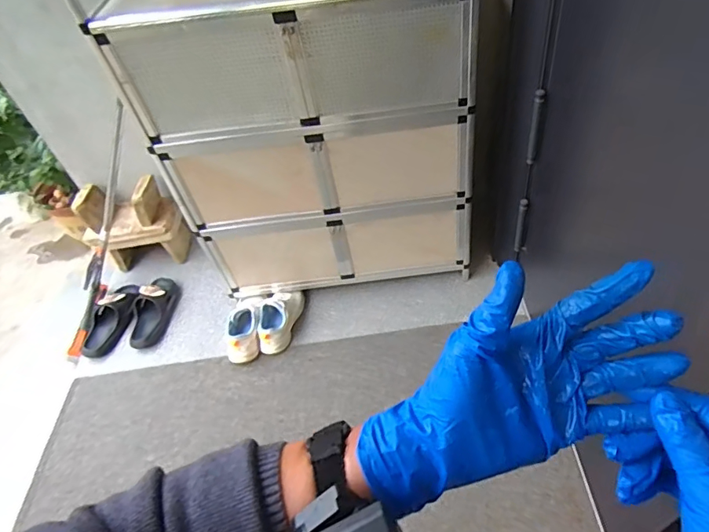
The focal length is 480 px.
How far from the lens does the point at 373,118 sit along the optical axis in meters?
1.18

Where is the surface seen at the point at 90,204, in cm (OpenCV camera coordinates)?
(-87.6, -21.2, 170.5)

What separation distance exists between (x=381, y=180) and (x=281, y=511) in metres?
1.12

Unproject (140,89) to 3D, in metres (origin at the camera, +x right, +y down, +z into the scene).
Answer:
(-0.476, -0.398, 1.110)

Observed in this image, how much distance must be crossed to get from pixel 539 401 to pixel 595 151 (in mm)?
919

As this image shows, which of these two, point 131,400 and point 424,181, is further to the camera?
point 131,400

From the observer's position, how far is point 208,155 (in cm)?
126.3

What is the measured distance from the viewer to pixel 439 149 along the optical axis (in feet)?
4.11

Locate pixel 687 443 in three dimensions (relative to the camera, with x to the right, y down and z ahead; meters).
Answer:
(0.186, 0.099, 0.258)

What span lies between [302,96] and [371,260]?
61.3cm

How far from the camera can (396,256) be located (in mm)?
1563

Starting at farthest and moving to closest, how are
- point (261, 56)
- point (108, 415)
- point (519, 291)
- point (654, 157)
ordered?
point (108, 415)
point (261, 56)
point (654, 157)
point (519, 291)

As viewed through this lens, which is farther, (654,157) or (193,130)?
(193,130)

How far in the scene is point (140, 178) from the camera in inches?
65.07

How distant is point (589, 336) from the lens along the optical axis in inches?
11.35

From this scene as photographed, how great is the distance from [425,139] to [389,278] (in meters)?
0.56

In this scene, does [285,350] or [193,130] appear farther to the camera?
[285,350]

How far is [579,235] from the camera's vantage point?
1.19 meters

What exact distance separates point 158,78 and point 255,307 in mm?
745

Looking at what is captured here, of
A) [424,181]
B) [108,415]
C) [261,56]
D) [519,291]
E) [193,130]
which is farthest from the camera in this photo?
[108,415]

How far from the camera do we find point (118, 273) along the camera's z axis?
188.4 centimetres

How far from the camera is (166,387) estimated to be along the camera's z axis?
5.112ft

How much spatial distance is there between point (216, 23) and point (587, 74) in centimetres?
77.8
